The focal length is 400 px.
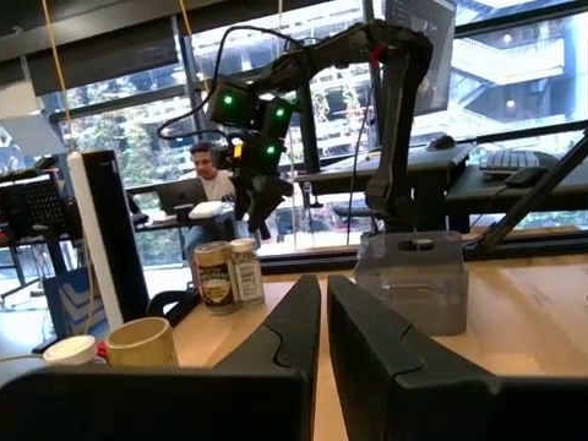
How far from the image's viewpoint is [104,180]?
134.3cm

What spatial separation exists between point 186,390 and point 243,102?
23.43 inches

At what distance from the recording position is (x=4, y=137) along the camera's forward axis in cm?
350.7

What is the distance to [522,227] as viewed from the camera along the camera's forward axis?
0.812m

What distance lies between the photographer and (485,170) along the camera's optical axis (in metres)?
1.133

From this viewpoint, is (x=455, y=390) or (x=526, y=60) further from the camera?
(x=526, y=60)

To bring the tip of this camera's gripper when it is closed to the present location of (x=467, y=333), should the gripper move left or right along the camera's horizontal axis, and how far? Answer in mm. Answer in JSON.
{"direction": "right", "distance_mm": 204}

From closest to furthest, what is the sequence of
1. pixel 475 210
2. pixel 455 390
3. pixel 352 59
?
pixel 455 390 < pixel 352 59 < pixel 475 210

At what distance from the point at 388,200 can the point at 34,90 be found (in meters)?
3.945

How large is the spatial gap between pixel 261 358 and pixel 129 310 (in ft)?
5.043

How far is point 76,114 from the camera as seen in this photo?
3525mm

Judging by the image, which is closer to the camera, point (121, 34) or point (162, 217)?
point (162, 217)

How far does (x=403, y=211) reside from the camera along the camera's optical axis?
2.334ft

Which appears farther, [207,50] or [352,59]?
[207,50]

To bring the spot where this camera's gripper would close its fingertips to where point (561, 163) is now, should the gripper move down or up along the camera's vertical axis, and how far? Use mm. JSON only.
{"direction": "up", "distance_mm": 113}

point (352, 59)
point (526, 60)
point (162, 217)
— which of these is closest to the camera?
point (352, 59)

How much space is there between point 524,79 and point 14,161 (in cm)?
446.2

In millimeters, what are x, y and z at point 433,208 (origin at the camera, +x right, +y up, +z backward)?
(364, 30, -1062)

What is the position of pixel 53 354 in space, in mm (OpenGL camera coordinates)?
(-217, -121, -342)

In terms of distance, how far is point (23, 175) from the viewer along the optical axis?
2176mm

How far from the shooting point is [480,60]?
10.469 ft

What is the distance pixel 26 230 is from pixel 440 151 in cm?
227.8

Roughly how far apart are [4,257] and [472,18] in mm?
4751

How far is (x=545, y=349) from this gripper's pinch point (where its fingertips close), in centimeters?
43.7

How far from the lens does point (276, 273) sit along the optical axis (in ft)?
2.645

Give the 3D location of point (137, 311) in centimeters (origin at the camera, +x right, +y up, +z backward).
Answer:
(-59.1, -34.4, -146.2)

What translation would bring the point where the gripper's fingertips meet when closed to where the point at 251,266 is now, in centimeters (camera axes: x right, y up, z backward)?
(-7.5, -5.5, -53.7)
